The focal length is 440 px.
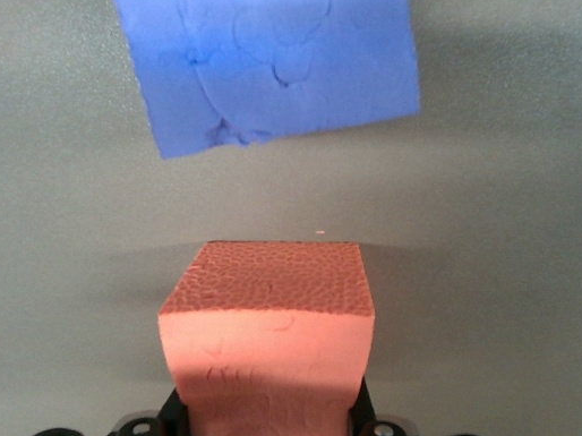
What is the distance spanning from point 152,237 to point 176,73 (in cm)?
9.2

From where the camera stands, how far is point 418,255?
170mm

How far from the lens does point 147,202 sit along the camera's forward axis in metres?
0.171

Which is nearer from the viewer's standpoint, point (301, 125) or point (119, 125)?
point (301, 125)

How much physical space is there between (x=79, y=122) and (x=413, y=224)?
0.424 feet

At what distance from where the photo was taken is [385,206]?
165 mm

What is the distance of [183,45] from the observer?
0.316 feet

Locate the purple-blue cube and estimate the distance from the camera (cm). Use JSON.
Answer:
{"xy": [275, 50], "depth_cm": 9.6}

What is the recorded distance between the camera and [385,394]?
0.631 ft

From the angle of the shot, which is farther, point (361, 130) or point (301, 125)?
point (361, 130)

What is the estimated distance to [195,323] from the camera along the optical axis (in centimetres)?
12.1

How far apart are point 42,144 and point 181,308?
9.3cm

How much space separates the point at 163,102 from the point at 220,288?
59 millimetres

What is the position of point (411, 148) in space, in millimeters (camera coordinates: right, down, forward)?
(43, -25, 157)

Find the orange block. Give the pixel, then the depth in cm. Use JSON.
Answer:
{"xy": [266, 340], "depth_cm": 12.1}

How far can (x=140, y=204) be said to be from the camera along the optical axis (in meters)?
0.172

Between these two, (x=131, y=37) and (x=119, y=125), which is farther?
(x=119, y=125)

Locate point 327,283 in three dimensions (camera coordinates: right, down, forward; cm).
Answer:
(1.1, 2.1, 13.6)

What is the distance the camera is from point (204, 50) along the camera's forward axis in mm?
96
